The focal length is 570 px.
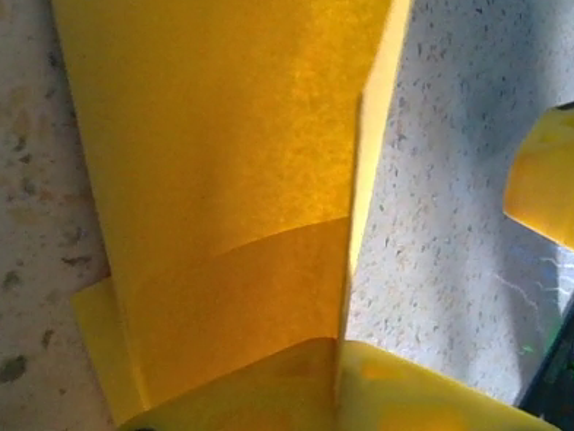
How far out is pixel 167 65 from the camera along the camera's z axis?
0.268ft

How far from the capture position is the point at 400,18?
13.0cm

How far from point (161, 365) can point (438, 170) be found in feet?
0.358

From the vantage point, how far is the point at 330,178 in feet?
0.374

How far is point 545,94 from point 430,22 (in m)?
0.127

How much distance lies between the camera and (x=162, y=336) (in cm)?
9.4

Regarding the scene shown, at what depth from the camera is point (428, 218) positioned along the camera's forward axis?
0.570ft

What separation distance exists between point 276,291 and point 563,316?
1.093 feet

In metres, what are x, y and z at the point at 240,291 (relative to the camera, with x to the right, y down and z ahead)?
(-0.008, 0.013, 0.103)

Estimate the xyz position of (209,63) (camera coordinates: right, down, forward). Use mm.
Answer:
(-12, -23, 87)

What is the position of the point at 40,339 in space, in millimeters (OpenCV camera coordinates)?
(-33, 17, 81)

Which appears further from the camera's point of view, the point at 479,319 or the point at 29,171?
the point at 479,319

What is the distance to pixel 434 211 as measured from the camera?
0.576 ft

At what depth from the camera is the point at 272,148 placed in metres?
0.101

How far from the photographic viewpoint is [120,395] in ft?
0.305

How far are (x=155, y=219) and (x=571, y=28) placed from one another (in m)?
0.256

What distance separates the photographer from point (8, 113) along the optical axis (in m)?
0.070

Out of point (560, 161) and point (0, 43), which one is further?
point (560, 161)

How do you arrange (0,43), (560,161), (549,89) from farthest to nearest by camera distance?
(549,89) > (560,161) > (0,43)

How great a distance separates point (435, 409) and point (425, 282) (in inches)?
4.46

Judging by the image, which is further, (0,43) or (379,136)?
(379,136)

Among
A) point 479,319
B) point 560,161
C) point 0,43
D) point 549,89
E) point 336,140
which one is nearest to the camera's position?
point 0,43
